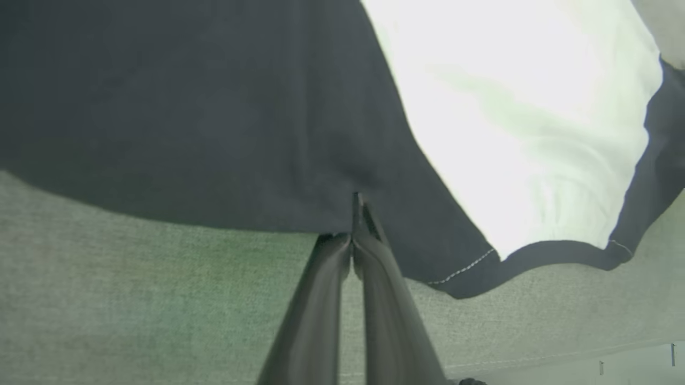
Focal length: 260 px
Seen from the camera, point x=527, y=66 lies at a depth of 15.0 cm.
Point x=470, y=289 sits 14.1 cm from the camera.
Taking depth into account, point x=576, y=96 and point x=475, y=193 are 10.4 cm apart.
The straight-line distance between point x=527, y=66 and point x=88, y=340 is 24.6 cm.
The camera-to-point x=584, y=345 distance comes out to 17.4 cm.
